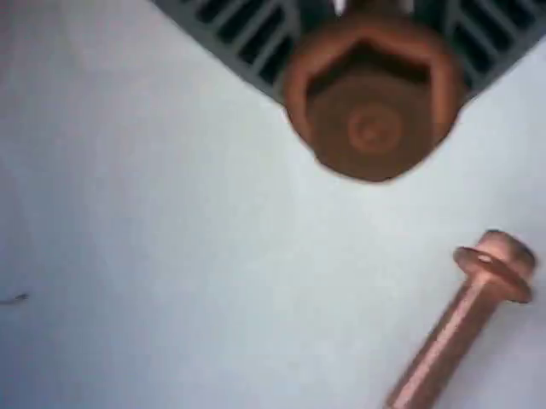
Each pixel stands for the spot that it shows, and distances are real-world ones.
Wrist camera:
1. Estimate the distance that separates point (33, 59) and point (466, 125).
roughly 8.5 in
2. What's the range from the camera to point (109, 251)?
Looks like 9.3 in.
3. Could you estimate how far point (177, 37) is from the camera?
7.3 in or so.
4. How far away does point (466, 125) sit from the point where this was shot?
It's roughly 7.8 in from the lens.
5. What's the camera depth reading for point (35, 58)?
Roughly 7.4 in.
